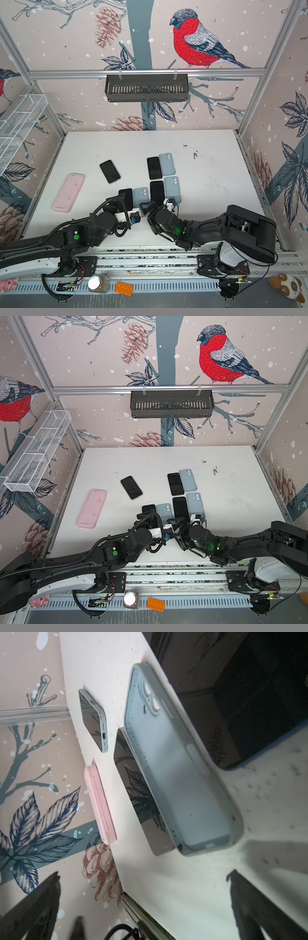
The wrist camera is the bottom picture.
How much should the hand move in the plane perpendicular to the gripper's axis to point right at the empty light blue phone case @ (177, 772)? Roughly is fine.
3cm to the right, 3cm up
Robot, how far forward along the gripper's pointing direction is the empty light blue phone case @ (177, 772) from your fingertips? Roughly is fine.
around 7cm
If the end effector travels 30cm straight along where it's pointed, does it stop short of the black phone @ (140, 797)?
nope
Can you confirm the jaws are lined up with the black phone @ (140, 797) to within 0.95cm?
nope
